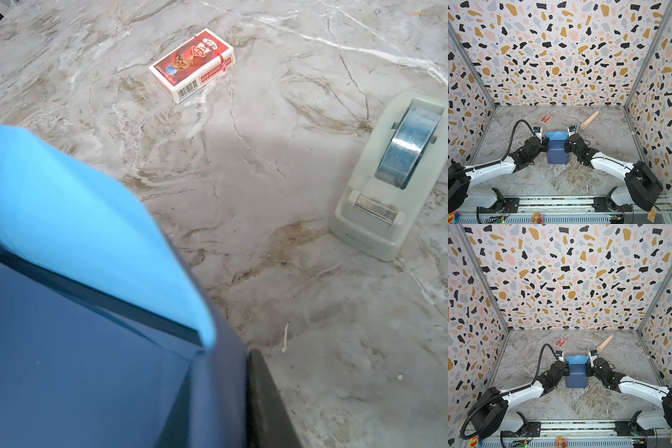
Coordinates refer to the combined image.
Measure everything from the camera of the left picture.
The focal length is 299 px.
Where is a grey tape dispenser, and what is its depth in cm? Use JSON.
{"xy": [394, 176], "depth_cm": 21.3}
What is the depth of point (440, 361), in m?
0.190
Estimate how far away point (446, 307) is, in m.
0.203
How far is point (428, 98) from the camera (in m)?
0.227
